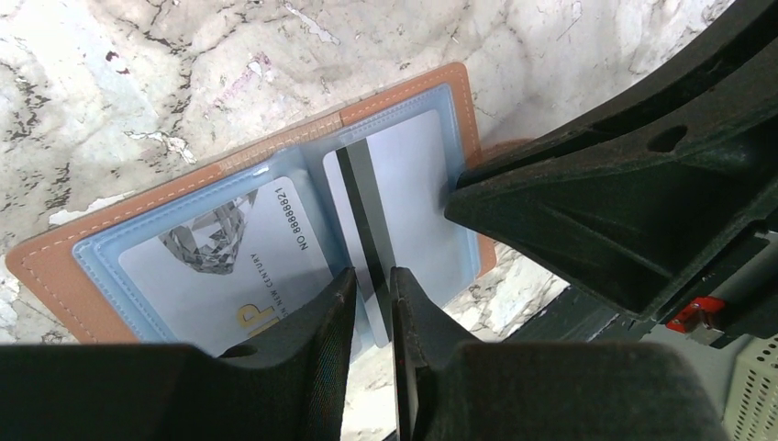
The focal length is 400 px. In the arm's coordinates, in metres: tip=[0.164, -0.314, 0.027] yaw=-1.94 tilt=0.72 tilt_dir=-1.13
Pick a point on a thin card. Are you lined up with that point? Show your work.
Thin card: at (233, 268)
Spot straight below the gripper: (363, 266)
Gap right in the picture ≈ -0.046 m
Gap up in the picture ≈ 0.010 m
Picture right, in the arm's axes = (cos(yaw), sin(yaw)) = (cos(-1.94), sin(-1.94)) = (-0.361, -0.933)
Picture up, in the arm's axes = (-sin(yaw), cos(yaw)) = (0.933, -0.361)
Move = gap right * picture right + gap up * picture up = -0.046 * (-0.361, -0.933) + 0.010 * (0.933, -0.361) = (0.026, 0.039) m
Target = tip + move = (0.164, -0.314) + (0.026, 0.039) = (0.190, -0.275) m
Length of the move = sqrt(0.026^2 + 0.039^2) = 0.047 m
Lined up (within 0.02 m)? 0.047 >= 0.02, so no
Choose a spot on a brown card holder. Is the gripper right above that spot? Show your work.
Brown card holder: at (41, 262)
Spot straight below the gripper: (363, 266)
Gap right in the picture ≈ -0.094 m
Gap up in the picture ≈ 0.022 m
Picture right, in the arm's axes = (cos(yaw), sin(yaw)) = (cos(-1.94), sin(-1.94)) = (-0.361, -0.933)
Picture up, in the arm's axes = (-sin(yaw), cos(yaw)) = (0.933, -0.361)
Move = gap right * picture right + gap up * picture up = -0.094 * (-0.361, -0.933) + 0.022 * (0.933, -0.361) = (0.054, 0.080) m
Target = tip + move = (0.164, -0.314) + (0.054, 0.080) = (0.218, -0.234) m
Length of the move = sqrt(0.054^2 + 0.080^2) = 0.097 m
Lined up (within 0.02 m)? 0.097 >= 0.02, so no
